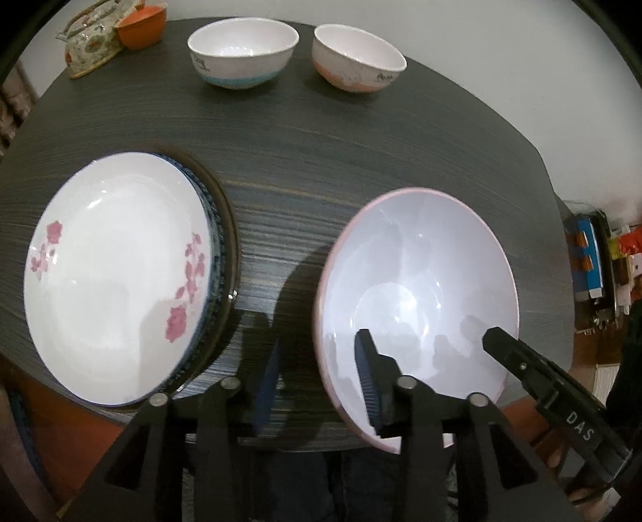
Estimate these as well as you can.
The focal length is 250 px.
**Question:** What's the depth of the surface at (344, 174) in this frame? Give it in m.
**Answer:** around 0.204 meters

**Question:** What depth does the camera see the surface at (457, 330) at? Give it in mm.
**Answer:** around 164 millimeters

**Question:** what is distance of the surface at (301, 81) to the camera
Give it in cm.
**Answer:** around 22.5 centimeters

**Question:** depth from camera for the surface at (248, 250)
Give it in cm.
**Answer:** around 16.6 centimeters

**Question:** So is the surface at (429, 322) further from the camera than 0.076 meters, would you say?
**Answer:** yes

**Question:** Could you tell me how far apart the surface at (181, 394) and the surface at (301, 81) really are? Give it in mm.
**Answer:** around 322 millimeters

